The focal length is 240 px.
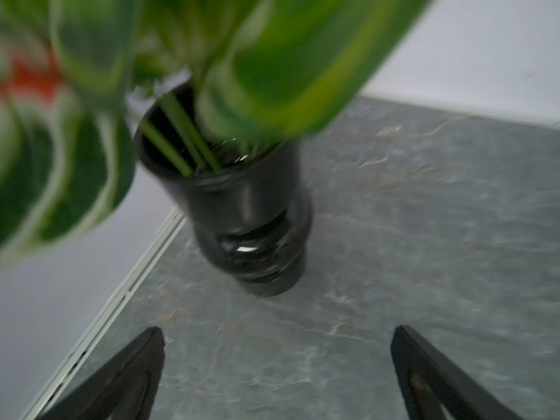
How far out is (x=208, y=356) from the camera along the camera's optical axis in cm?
23.0

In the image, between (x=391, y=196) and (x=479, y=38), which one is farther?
(x=479, y=38)

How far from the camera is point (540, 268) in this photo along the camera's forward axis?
0.784 ft

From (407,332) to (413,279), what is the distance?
181mm

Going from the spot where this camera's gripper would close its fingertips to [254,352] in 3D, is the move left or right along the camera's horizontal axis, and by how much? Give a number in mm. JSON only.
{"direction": "left", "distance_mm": 22}

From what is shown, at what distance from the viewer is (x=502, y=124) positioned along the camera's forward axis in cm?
34.0

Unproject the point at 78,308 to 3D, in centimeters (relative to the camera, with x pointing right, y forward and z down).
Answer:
(-21.9, 25.1, 10.0)

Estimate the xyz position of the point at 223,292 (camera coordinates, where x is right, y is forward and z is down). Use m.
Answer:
(-0.062, 0.261, 0.086)

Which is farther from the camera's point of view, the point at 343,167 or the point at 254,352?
the point at 343,167

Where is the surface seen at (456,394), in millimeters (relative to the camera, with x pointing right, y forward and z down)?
(48, 66, 47)

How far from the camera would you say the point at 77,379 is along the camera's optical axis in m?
0.233

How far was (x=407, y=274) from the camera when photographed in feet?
0.820

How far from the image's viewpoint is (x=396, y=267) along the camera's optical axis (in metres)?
0.254

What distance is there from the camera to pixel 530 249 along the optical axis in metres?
0.249

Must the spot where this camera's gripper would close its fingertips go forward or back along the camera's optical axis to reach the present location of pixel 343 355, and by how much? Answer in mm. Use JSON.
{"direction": "forward", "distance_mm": 123}

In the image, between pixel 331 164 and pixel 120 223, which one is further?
pixel 331 164

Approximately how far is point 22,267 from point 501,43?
0.600 metres

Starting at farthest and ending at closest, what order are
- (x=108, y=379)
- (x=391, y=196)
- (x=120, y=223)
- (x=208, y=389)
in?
(x=391, y=196) > (x=120, y=223) > (x=208, y=389) > (x=108, y=379)

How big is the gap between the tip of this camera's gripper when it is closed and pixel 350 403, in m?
0.159

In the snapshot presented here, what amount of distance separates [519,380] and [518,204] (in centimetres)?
17.3

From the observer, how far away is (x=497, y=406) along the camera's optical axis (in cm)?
6.4

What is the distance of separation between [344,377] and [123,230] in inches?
10.76

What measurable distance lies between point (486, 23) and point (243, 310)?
461 millimetres

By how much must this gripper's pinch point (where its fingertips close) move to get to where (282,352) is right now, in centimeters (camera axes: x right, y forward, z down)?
(0.5, 13.0, 7.7)

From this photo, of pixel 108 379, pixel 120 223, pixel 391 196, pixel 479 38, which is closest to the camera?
pixel 108 379

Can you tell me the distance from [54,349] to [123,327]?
0.226 ft

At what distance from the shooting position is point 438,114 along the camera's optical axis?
0.363 m
